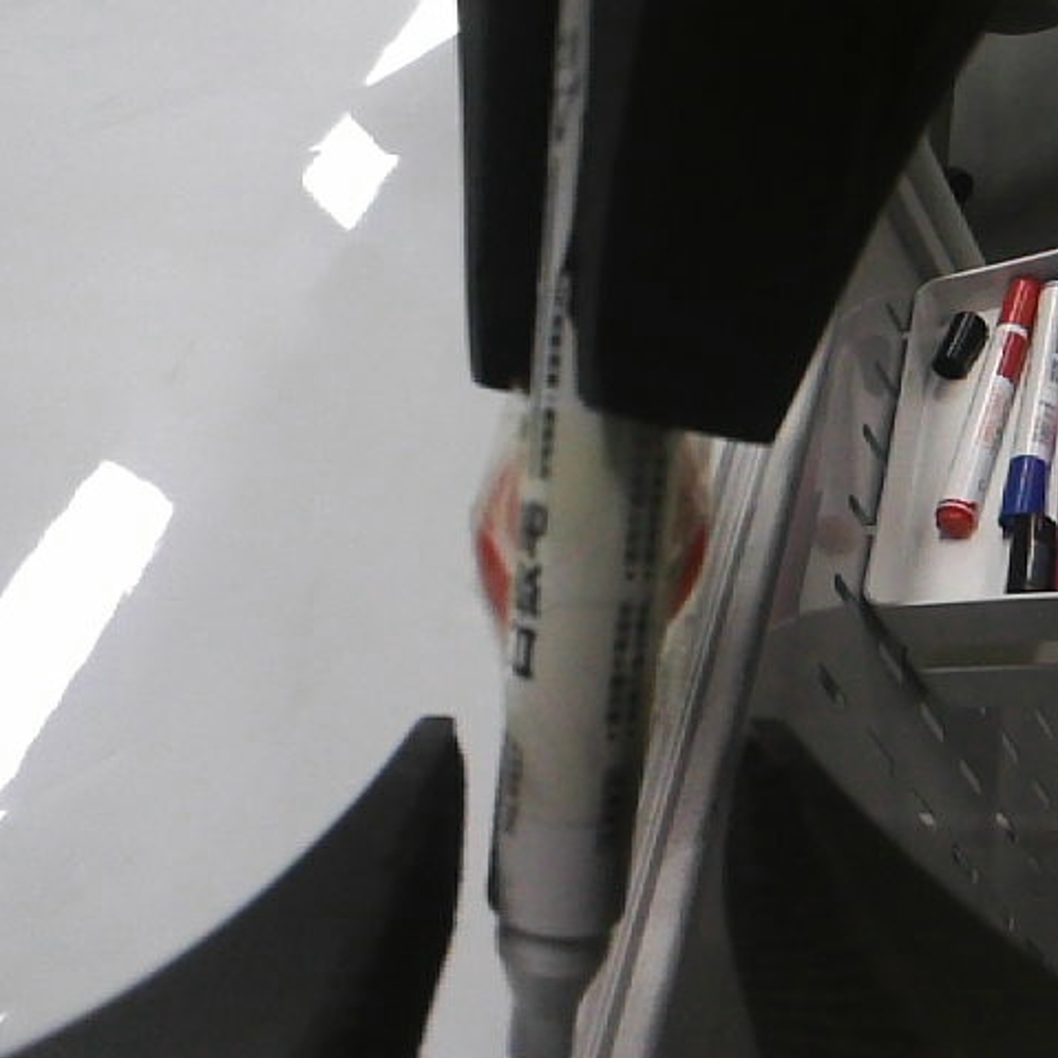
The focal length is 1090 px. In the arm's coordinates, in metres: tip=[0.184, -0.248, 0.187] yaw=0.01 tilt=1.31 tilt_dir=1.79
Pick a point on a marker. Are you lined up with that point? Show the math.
Marker: at (957, 513)
Spot straight below the gripper: (593, 796)
Error right in the image ≈ 0.011 m
Error up in the image ≈ 0.268 m
Image right, in the arm's axes = (cos(yaw), sin(yaw)) = (cos(0.01), sin(0.01)) = (1.000, 0.010)
Image up, in the arm's axes = (-sin(yaw), cos(yaw)) = (-0.010, 1.000)
Move = error right × image right + error up × image up = 0.011 × (1.000, 0.010) + 0.268 × (-0.010, 1.000) = (0.008, 0.268) m
Goal = tip + move = (0.184, -0.248) + (0.008, 0.268) = (0.192, 0.020) m
Length of the move = √(0.008² + 0.268²) = 0.268 m
Lined up (within 0.02 m)? 0.268 ≥ 0.02, so no
